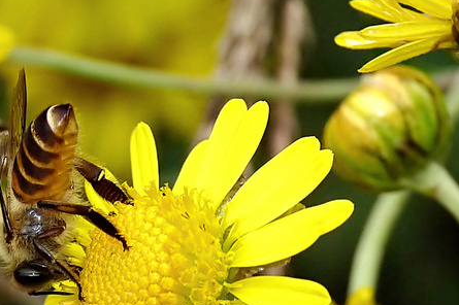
what is distance between the flower center disc at column 151, row 284 and the yellow petal at column 289, row 234
About 0.9 cm, straight-line.
Can you tell how far the honey bee at column 43, row 194 is from the camera?
Somewhere near 10.2 cm.
Need to know the nearer one: the spot at pixel column 330, row 274 or the spot at pixel column 7, row 177.
The spot at pixel column 7, row 177 is nearer the lens.
How far is the yellow petal at column 289, row 234 from where the picture was taken?
The yellow petal at column 289, row 234 sits about 8.7 cm away.
Tell me how far into the scene the flower center disc at column 151, row 284 sits, measured from the camera.
It's roughly 9.0 cm from the lens.
Distance of the spot at pixel column 11, row 203 from the lens?
It's roughly 10.4 cm from the lens.
